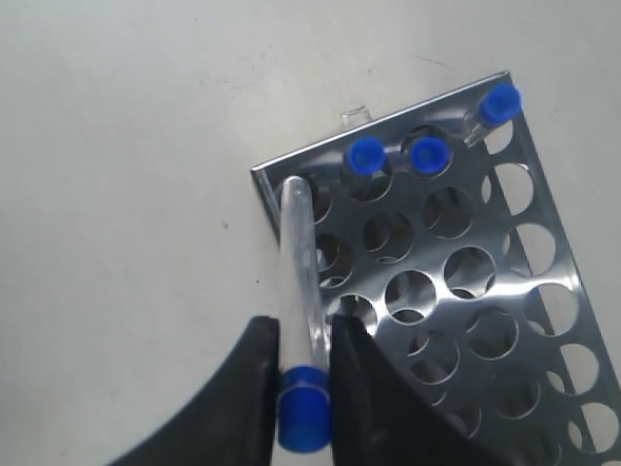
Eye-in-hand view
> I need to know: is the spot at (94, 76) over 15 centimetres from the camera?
yes
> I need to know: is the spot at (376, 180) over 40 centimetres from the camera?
no
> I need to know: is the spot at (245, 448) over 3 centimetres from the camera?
yes
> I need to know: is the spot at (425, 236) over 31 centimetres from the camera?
no
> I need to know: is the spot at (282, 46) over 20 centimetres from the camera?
yes
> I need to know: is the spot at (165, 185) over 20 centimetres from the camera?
yes
